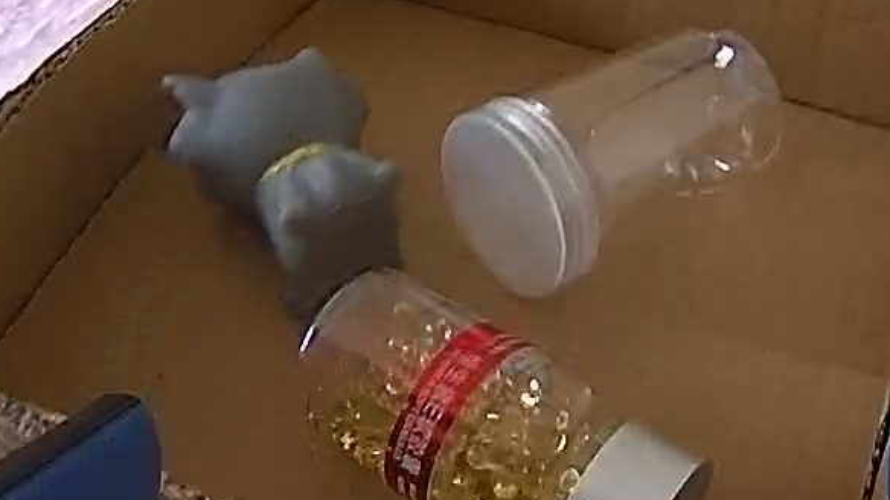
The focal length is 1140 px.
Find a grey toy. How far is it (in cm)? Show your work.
Pixel: (265, 141)
Endpoints: (225, 205), (365, 121)
Span in pixels = sqrt((365 - 225)^2 + (205 - 121)^2) = 163 px
Actual span: about 4.7 cm
Depth = focal length * actual span / span in pixels = 1140 * 4.7 / 163 = 32.9 cm
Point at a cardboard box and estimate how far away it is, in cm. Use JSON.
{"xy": [774, 319], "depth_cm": 31.4}
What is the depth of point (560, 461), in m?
0.240
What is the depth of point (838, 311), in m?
0.315
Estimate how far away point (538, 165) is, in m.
0.286
